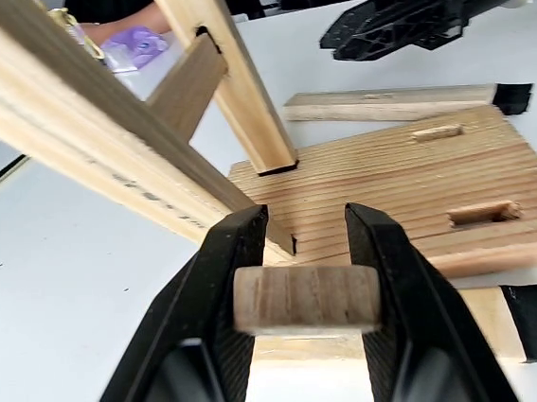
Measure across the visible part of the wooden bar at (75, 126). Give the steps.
Real size ≈ 3.7 cm
Edges: (43, 161), (117, 82)
Apparent size = √((117 − 43)² + (161 − 82)²) = 108 px
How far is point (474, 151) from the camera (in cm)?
20.4
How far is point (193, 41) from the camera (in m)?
0.166
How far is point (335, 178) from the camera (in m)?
0.221
